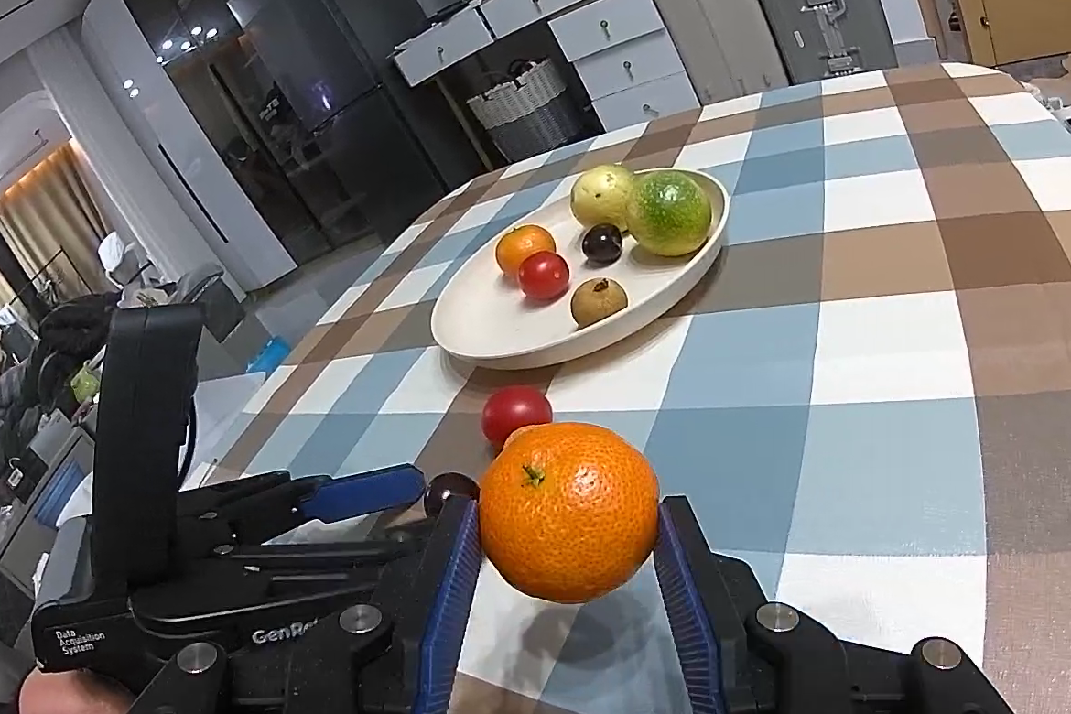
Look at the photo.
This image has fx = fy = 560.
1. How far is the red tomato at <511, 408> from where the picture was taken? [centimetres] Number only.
24.8
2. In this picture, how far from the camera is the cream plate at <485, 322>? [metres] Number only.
0.368
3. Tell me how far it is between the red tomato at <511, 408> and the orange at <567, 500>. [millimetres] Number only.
140
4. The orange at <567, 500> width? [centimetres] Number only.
3.8
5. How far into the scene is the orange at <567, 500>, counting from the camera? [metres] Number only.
0.111
